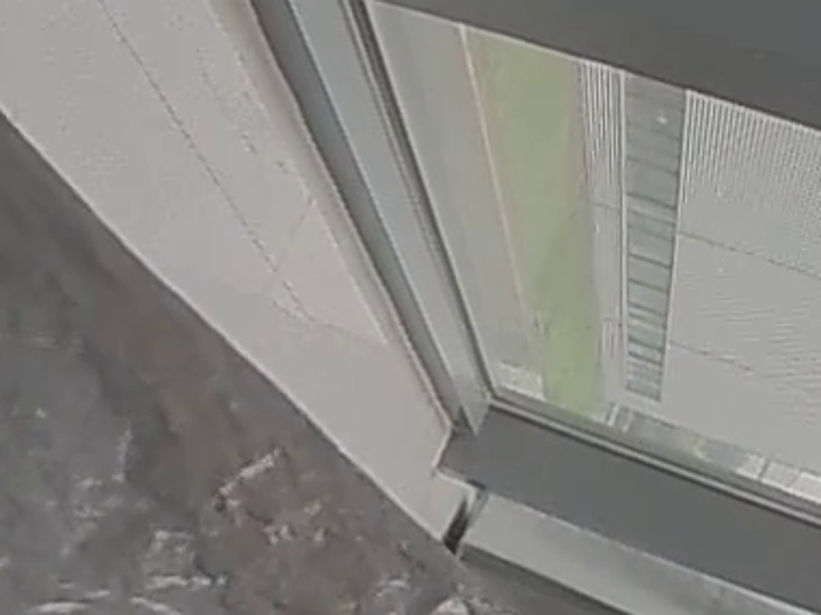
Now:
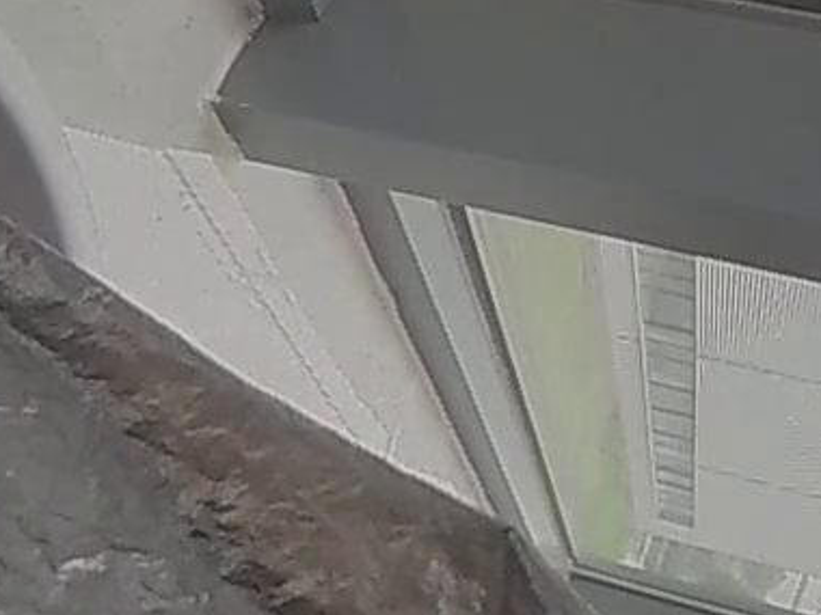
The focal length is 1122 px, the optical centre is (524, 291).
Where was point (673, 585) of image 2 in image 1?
[600, 431]
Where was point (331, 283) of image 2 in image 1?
[223, 66]
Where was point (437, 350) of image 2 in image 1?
[338, 153]
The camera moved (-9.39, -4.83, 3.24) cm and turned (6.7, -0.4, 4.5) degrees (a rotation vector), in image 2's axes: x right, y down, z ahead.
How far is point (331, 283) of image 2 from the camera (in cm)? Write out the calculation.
Same point in image 1: (223, 66)
Lens distortion: too large to triangulate
Estimated depth ≈ 90.9 cm
